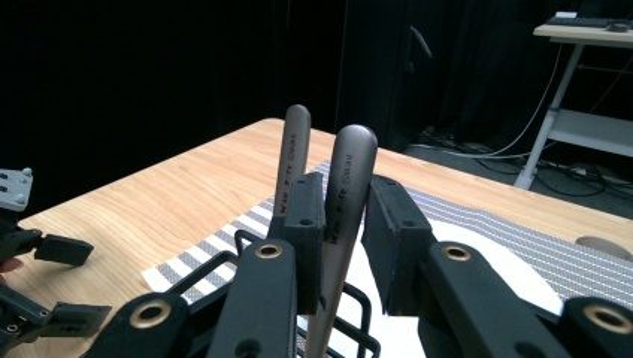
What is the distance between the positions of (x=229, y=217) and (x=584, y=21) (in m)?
1.494

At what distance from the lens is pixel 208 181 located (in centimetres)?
45.1

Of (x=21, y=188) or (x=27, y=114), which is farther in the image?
(x=27, y=114)

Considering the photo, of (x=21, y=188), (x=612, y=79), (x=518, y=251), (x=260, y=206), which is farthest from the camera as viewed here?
(x=612, y=79)

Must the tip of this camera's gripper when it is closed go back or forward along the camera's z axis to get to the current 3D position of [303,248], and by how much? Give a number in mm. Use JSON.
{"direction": "back", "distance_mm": 37}

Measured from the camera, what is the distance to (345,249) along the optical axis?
0.334ft

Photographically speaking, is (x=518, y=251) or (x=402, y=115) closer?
(x=518, y=251)

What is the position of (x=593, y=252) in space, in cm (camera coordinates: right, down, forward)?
(28.5, 7.6, 33.1)

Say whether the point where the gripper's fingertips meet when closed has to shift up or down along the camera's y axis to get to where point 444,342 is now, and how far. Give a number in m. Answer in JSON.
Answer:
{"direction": "down", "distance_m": 0.026}

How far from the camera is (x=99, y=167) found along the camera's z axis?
112.5 centimetres

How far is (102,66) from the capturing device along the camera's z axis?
1.029 metres

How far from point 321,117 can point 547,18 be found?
1160mm

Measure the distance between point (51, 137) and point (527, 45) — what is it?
6.669ft

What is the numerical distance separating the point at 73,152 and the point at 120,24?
17.36 inches

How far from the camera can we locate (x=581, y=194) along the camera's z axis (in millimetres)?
1506

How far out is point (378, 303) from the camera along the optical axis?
0.898 ft

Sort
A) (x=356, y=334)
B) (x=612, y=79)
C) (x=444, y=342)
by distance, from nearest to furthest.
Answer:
(x=444, y=342) → (x=356, y=334) → (x=612, y=79)

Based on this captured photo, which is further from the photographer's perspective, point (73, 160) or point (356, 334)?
point (73, 160)

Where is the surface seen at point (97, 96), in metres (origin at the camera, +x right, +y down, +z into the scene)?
(-0.709, -0.269, 1.047)

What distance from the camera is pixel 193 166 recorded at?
49.0 cm

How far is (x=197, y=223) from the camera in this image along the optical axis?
1.231ft

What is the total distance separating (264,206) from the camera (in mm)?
400

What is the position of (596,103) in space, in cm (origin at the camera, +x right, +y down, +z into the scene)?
(129.9, -34.9, 149.2)

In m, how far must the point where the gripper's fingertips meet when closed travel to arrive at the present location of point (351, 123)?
1.503

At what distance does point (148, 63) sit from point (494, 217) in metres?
1.191

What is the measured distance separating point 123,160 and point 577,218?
1.299 meters

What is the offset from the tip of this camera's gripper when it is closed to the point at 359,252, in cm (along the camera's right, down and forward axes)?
(3.4, 6.7, 21.0)
